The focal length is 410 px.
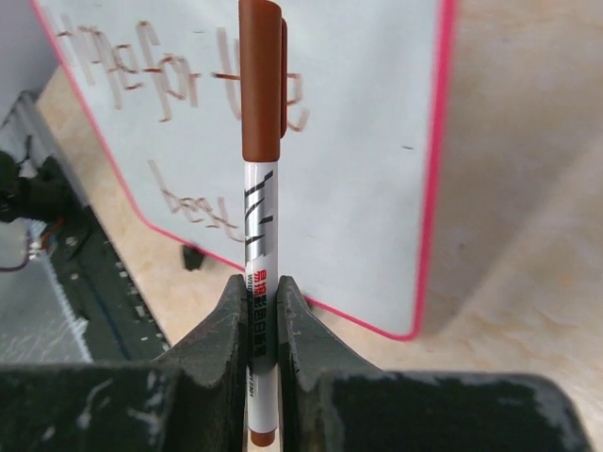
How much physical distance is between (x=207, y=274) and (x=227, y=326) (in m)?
0.387

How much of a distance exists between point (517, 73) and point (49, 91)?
2.466ft

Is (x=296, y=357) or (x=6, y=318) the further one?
(x=6, y=318)

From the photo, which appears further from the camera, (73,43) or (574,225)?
(73,43)

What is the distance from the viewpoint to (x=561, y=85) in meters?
0.331

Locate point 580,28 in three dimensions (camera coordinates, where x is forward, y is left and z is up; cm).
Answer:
(33.1, -21.9, 15.5)

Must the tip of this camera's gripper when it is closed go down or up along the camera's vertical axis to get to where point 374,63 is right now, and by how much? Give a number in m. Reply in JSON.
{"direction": "up", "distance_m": 0.099}

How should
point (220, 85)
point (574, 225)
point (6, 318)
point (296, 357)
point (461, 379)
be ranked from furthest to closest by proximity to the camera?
point (6, 318) > point (574, 225) > point (220, 85) > point (296, 357) > point (461, 379)

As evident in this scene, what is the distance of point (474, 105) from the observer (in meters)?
0.359

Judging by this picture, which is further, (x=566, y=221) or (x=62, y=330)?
(x=62, y=330)

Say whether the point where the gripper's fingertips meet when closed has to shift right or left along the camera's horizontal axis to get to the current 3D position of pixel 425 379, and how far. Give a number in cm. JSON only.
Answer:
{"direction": "right", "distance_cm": 2.3}

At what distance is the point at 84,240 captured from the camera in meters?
0.583

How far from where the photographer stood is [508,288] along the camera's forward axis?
32.3cm

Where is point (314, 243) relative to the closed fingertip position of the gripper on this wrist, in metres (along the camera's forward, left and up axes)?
(0.169, -0.022, 0.008)

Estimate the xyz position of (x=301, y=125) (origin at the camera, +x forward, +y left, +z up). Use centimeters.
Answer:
(24.9, 0.1, 6.1)

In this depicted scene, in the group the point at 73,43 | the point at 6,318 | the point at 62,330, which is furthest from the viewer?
the point at 6,318

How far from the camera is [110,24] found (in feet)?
0.956

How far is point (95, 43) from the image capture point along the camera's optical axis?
316 millimetres

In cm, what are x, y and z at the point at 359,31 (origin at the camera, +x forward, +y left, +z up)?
(19.1, -2.7, 9.0)

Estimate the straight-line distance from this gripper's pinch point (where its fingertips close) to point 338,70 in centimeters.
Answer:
12.2

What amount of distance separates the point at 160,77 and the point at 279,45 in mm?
224

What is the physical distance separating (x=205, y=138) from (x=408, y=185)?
0.163 metres

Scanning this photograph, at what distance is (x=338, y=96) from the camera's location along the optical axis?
0.220 m

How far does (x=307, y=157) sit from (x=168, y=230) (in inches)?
10.13

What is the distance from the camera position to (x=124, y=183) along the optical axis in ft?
1.472

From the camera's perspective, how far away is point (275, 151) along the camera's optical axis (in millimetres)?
115

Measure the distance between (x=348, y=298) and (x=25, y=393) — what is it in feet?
1.031
